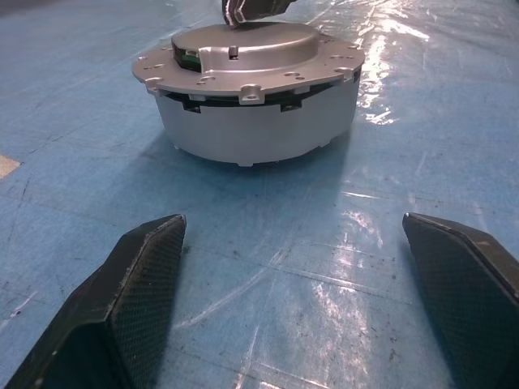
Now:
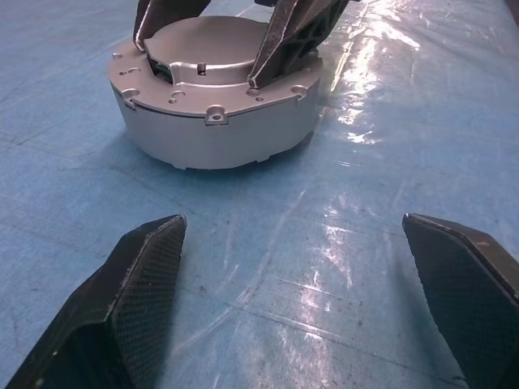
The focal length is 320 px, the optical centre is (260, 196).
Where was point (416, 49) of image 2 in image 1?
[426, 40]
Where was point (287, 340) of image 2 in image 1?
[323, 294]
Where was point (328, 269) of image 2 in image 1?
[358, 231]
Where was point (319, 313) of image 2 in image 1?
[353, 269]
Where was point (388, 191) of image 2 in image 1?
[410, 162]
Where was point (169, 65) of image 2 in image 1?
[198, 50]
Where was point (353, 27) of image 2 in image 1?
[362, 26]
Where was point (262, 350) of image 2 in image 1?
[299, 303]
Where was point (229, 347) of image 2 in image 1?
[267, 302]
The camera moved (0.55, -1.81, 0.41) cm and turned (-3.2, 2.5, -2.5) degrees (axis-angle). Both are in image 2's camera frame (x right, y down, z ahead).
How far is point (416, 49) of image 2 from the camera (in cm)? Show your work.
Match in image 1: (426, 40)
Lens distortion: small
Corrected for the turn = (426, 40) rotated by (3.2, -2.5, 2.5) degrees = (420, 28)
Disparity in y = 28 - 49 = -21 px
Pixels from centre = 28 - 196 = -168 px
Depth = (focal length * move down - pixels from centre * move ahead) / disparity = (320 * (-1.81) - (-168) * 0.41) / (-21) = (-579.2 - (-68.88)) / (-21) = -510.32 / (-21) = 24.3 cm
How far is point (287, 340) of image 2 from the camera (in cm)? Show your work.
Match in image 1: (323, 294)
Lens distortion: small
Corrected for the turn = (323, 294) rotated by (3.2, -2.5, 2.5) degrees = (304, 276)
Disparity in y = 276 - 340 = -64 px
Pixels from centre = 276 - 196 = 80 px
Depth = (focal length * move down - pixels from centre * move ahead) / disparity = (320 * (-1.81) - 80 * 0.41) / (-64) = (-579.2 - 32.8) / (-64) = -612 / (-64) = 9.6 cm
